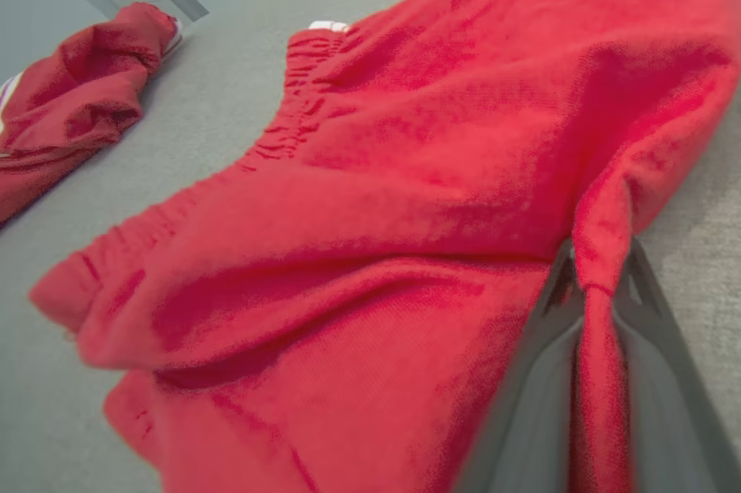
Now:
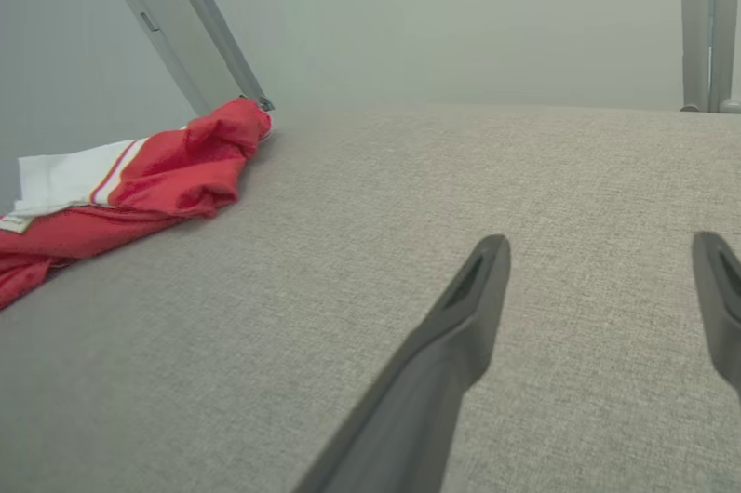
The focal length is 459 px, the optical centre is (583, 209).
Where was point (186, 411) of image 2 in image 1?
[82, 364]
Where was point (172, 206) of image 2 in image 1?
[62, 138]
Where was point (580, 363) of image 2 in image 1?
hidden
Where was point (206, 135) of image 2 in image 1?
[86, 48]
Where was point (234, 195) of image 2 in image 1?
[136, 110]
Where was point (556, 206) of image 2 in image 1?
hidden
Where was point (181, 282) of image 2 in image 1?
[84, 219]
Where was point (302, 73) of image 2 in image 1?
out of view
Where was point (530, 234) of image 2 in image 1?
hidden
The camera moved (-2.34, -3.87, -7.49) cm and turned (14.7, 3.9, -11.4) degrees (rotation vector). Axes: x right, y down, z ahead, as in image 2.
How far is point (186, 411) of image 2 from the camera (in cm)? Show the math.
Same point in image 1: (82, 364)
Lens distortion: too large to triangulate
Depth by eye: about 20.9 cm
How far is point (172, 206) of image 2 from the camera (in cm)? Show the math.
Same point in image 1: (62, 138)
Lens distortion: too large to triangulate
Depth by eye: about 31.8 cm
